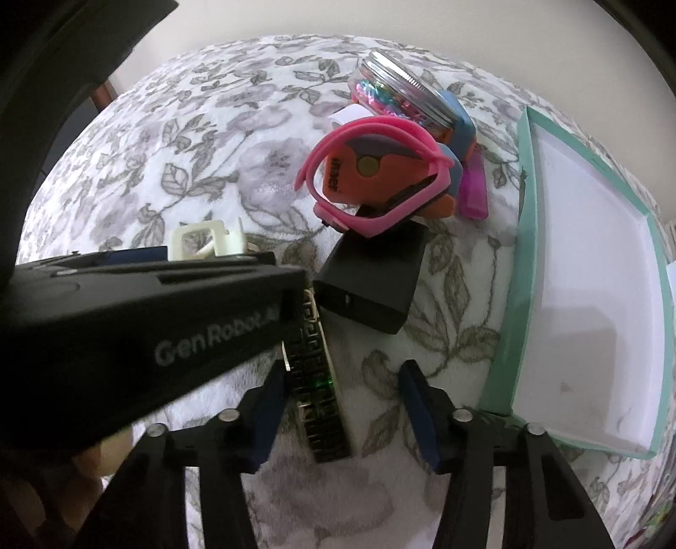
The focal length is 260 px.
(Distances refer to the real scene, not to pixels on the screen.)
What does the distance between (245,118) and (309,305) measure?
20.2 cm

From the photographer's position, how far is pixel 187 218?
15.6 centimetres

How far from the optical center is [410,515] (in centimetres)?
9.7

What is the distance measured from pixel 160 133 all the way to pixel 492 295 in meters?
0.358

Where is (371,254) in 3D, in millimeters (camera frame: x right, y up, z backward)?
(13, 19, -114)

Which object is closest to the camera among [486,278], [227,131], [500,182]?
[486,278]

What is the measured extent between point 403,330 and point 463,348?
0.115 feet

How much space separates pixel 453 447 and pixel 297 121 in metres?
0.245

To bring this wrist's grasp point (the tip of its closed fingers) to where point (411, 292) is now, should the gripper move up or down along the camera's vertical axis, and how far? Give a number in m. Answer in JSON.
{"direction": "up", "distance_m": 0.039}

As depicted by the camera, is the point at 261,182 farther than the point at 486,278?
Yes

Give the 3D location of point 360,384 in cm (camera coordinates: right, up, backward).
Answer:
(0.8, -4.2, -12.2)

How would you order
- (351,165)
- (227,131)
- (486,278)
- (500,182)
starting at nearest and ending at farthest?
(351,165) → (486,278) → (500,182) → (227,131)

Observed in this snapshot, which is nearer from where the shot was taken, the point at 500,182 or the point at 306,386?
the point at 306,386

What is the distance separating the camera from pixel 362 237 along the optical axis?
0.385ft

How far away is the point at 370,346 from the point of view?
12.8 cm

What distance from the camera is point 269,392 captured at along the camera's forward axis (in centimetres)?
9.2

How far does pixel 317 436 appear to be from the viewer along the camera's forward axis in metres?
0.109

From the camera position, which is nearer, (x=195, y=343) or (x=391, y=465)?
(x=195, y=343)

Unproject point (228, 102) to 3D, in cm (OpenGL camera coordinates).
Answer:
(-12.8, 22.0, -21.0)

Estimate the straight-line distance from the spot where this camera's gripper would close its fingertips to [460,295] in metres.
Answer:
0.075

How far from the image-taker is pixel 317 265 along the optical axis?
0.142 m

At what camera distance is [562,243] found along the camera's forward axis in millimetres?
143

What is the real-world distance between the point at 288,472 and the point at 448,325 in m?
0.113

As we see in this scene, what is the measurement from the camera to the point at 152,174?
0.580 ft

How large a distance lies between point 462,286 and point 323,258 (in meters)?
0.080

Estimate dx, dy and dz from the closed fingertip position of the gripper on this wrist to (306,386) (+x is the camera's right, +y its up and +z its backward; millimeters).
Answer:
(-18, -5, 13)

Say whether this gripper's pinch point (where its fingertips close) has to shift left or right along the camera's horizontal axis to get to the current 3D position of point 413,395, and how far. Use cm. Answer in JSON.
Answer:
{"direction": "right", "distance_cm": 2.8}
